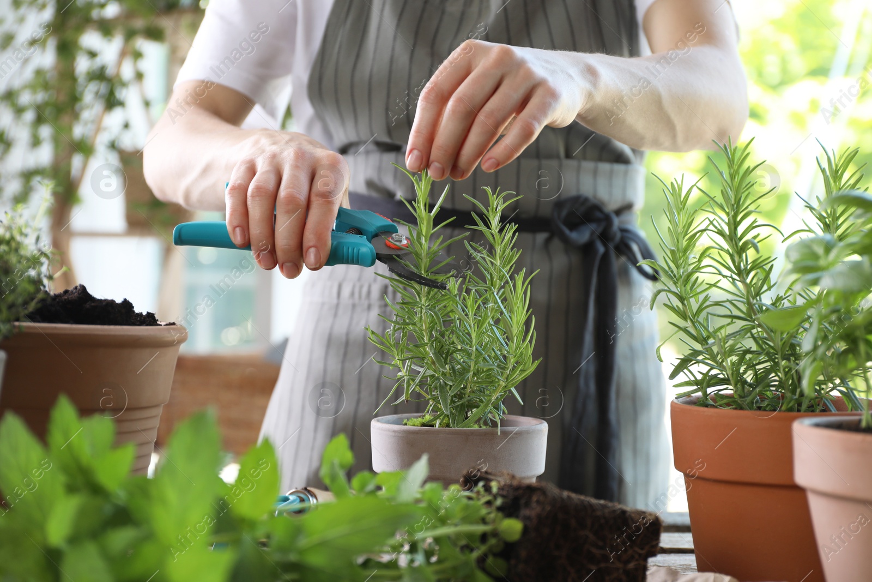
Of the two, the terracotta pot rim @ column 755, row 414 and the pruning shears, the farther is the pruning shears.
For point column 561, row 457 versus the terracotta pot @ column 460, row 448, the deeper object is point column 561, row 457.
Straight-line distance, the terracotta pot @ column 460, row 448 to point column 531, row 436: 0.050 meters.
